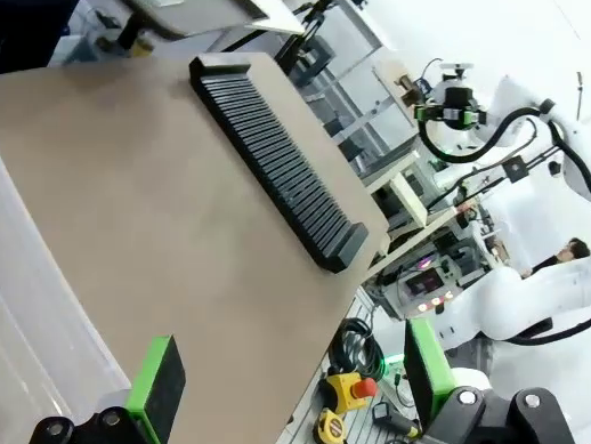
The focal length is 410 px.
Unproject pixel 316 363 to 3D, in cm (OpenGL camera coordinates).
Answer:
(3.4, -22.2, -62.4)

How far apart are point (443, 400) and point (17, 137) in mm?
500

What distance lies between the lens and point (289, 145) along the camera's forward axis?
868 millimetres

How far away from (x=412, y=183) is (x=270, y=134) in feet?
5.834

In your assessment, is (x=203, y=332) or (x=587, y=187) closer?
(x=203, y=332)

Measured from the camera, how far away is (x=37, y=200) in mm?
397

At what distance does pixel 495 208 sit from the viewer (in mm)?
2527

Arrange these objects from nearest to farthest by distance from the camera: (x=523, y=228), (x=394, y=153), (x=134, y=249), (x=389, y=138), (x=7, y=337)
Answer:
1. (x=7, y=337)
2. (x=134, y=249)
3. (x=523, y=228)
4. (x=394, y=153)
5. (x=389, y=138)

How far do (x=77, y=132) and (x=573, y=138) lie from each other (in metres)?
0.949

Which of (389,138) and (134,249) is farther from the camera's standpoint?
(389,138)

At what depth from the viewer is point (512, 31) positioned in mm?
3474

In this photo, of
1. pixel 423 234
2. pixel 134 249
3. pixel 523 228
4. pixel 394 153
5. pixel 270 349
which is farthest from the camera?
pixel 394 153

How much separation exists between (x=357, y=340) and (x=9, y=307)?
0.782 metres

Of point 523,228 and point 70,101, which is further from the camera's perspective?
point 523,228

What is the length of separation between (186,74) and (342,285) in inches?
20.01

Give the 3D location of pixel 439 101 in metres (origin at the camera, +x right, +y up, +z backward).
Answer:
(0.315, 0.261, -0.838)

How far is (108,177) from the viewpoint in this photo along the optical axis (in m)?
0.492

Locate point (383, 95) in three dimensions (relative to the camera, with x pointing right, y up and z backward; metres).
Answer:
(0.895, 1.269, -3.973)

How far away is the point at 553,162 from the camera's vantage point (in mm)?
2742

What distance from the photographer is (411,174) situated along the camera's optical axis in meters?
2.423

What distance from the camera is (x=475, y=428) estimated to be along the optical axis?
8.9 cm

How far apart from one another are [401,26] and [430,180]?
2.339 m

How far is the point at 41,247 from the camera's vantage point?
275 mm
